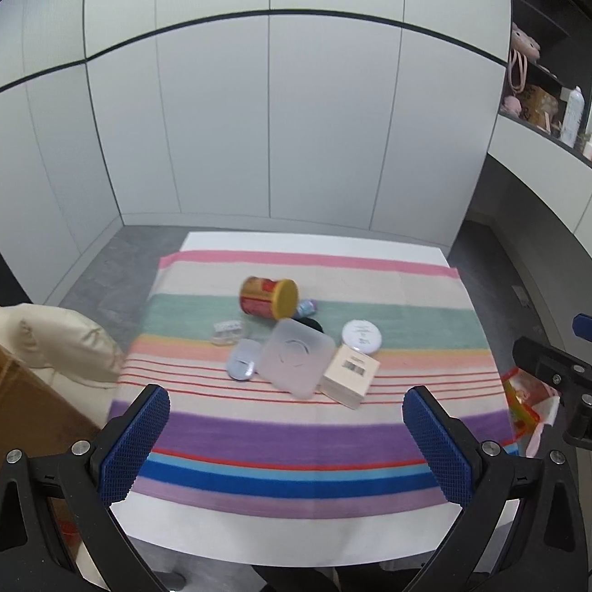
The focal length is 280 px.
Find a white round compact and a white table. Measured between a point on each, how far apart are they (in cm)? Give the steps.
White round compact: at (362, 337), depth ~ 36.5 cm
White table: at (287, 533), depth ~ 21.9 cm
Difference across the image ~ 21.8 cm
Depth difference = 36.5 - 21.9 = 14.6 cm
Distance = sqrt(difference across the image**2 + depth difference**2) = sqrt(21.8**2 + 14.6**2) = 26.2 cm
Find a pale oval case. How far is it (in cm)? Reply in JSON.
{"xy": [243, 359], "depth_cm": 34.5}
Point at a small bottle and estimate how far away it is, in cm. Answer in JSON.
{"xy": [306, 308], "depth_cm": 39.5}
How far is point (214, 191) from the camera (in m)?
1.20
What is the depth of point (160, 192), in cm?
123.1
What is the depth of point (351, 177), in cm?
104.4
